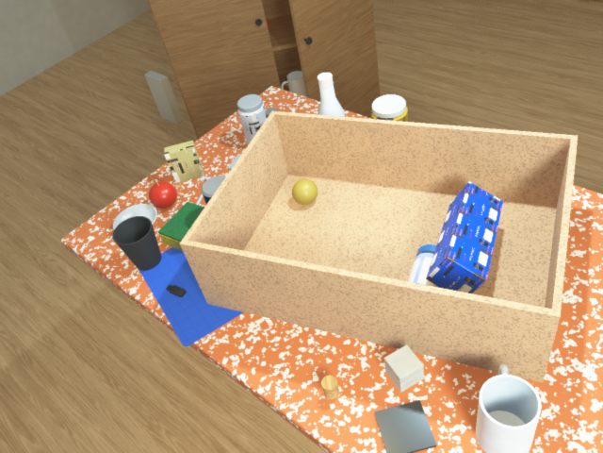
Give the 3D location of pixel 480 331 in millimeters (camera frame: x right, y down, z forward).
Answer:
(264, 154, 818)

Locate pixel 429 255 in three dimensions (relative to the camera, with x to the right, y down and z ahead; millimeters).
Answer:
(226, 51, 987)

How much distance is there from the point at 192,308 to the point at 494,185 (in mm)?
641

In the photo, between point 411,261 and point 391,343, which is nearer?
point 391,343

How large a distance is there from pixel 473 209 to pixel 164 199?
67.5cm

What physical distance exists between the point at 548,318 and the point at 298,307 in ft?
1.311

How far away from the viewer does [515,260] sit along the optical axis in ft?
3.347

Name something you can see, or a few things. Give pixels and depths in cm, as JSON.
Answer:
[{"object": "tile", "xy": [405, 428], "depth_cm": 83.2}, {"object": "cylinder", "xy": [330, 387], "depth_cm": 87.2}, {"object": "block", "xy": [404, 368], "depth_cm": 86.0}, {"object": "jar", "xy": [252, 115], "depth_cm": 132.1}]

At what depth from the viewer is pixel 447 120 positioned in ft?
9.009

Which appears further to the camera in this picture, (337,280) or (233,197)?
(233,197)

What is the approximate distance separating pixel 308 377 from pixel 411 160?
49.3 centimetres

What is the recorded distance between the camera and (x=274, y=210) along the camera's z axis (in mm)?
1226

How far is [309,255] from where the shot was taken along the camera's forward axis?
3.657 ft

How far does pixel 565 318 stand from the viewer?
3.028 feet

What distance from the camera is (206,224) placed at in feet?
3.306

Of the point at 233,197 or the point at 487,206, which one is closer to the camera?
the point at 487,206

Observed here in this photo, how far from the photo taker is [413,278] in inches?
37.91

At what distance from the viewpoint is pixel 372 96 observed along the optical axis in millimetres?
2496
